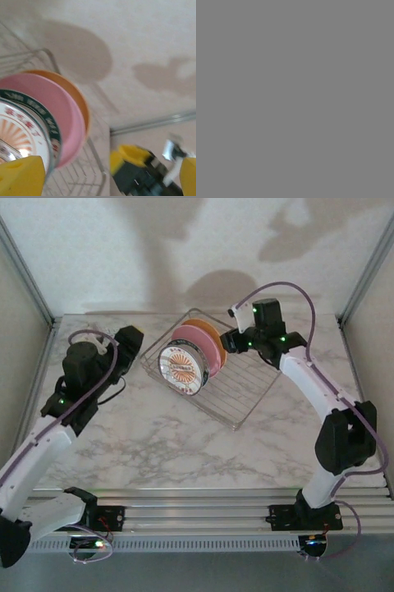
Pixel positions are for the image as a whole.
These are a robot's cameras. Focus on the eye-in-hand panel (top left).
State whether the dark-rimmed plate @ 51,126 appears left or right of the gripper. left
Tool tip moves 100 mm along its heading. Still short of the dark-rimmed plate @ 51,126 afterwards? True or false? true
